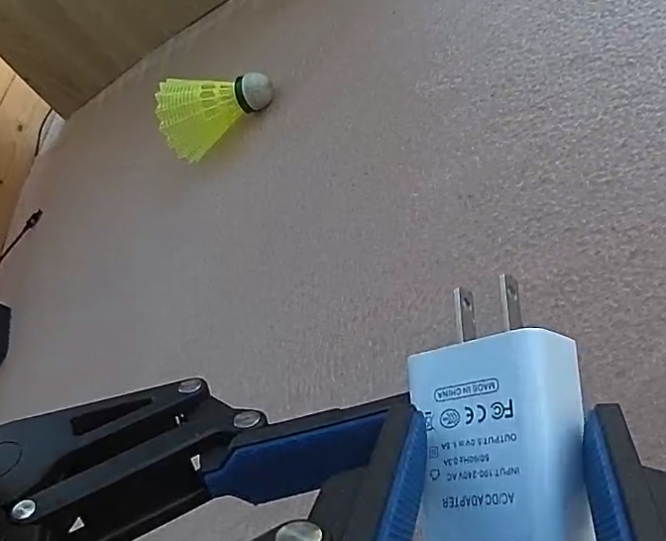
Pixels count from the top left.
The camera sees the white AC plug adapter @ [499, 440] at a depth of 11.2 centimeters.
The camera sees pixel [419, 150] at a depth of 30.1 centimeters.
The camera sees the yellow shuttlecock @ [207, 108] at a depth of 41.2 centimeters.
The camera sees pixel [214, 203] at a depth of 41.3 centimeters.
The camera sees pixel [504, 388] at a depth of 11.4 centimeters.
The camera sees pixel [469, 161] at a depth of 27.7 centimeters.
